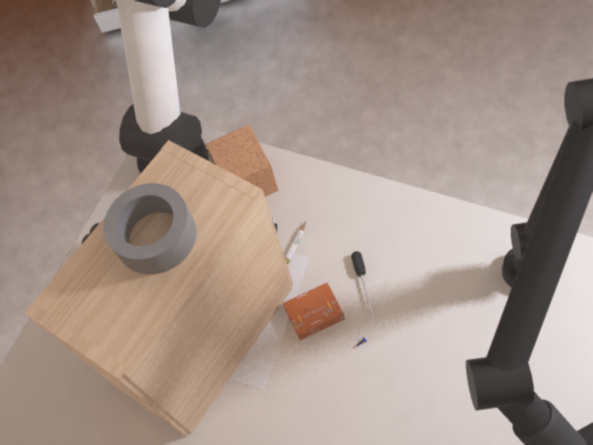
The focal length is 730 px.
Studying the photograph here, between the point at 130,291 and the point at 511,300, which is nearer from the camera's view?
the point at 511,300

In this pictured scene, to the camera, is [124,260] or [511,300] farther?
[124,260]

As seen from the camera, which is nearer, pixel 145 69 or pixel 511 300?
pixel 511 300

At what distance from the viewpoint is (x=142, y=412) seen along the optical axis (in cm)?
123.3

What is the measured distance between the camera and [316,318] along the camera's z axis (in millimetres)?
1242

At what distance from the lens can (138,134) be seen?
52.55 inches

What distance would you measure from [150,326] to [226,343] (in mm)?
232

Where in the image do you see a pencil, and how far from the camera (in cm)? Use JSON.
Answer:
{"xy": [295, 243], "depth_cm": 133.4}

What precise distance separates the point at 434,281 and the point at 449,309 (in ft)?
0.187

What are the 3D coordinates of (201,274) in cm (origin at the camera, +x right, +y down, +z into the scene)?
(-12.6, 6.9, 97.2)

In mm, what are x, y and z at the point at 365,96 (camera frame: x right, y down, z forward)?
(224, -408, 2388)

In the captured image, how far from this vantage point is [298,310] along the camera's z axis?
1.254m

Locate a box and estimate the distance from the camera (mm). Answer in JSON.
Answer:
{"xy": [244, 158], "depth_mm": 1337}

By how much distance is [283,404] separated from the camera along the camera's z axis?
1.208 m

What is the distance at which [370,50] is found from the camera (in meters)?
2.477

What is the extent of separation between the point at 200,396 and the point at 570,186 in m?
0.664

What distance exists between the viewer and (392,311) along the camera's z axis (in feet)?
4.135

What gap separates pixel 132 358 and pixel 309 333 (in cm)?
39.1

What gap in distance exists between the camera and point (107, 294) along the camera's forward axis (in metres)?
0.975
